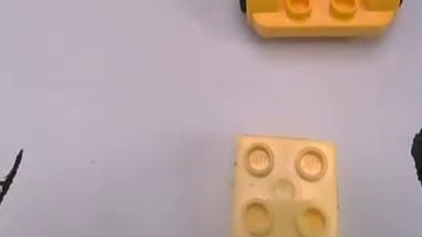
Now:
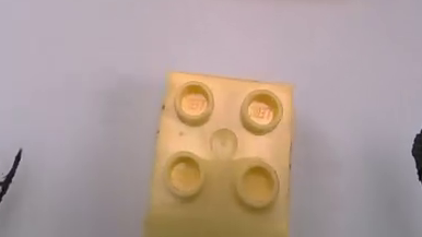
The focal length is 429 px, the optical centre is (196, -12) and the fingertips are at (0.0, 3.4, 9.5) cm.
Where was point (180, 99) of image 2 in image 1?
[248, 157]
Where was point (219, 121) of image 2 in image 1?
[279, 173]
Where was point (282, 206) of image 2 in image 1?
out of view
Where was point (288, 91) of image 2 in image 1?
[331, 147]
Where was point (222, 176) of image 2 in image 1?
[286, 217]
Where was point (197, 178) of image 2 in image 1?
[266, 219]
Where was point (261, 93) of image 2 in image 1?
[310, 149]
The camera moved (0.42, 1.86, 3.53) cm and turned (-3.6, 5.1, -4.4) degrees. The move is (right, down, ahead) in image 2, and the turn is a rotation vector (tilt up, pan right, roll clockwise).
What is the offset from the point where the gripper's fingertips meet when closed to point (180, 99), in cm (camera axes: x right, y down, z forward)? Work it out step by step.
Match in image 1: (248, 157)
Lens distortion: small
Corrected for the turn = (248, 157) rotated by (3.6, -5.1, 4.4) degrees = (197, 128)
Shift in y = 128 - 99 = 29 px
Pixels from centre = 128 - (-12) = 140 px
Depth = (focal length * move down - pixels from centre * move ahead) / shift = (429 * 1.86 - 140 * 3.53) / 29 = (797.94 - 494.2) / 29 = 303.74 / 29 = 10.5 cm
Right of the camera = (x - centre x) * depth / focal length = (180 - 196) * 10.5 / 429 = -0.4 cm
Down from the camera = (y - centre y) * depth / focal length = (99 - (-12)) * 10.5 / 429 = 2.7 cm
Offset = (right, down, depth) - fingertips = (-0.4, 2.7, 10.5) - (0.0, 3.4, 9.5) = (-0.4, -0.7, 1.0) cm
Between the fingers? maybe
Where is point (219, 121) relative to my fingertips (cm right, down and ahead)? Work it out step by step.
Match in image 1: (279, 173)
Lens distortion: small
Corrected for the turn = (279, 173) rotated by (3.6, -5.1, 4.4) degrees = (226, 144)
Shift in y = 144 - 121 = 23 px
Pixels from centre = 144 - (-12) = 156 px
Depth = (focal length * move down - pixels from centre * move ahead) / shift = (429 * 1.86 - 156 * 3.53) / 23 = (797.94 - 550.68) / 23 = 247.26 / 23 = 10.8 cm
Right of the camera = (x - centre x) * depth / focal length = (219 - 196) * 10.8 / 429 = 0.6 cm
Down from the camera = (y - centre y) * depth / focal length = (121 - (-12)) * 10.8 / 429 = 3.3 cm
Offset = (right, down, depth) - fingertips = (0.6, 3.3, 10.8) - (0.0, 3.4, 9.5) = (0.6, -0.1, 1.3) cm
Between the fingers? maybe
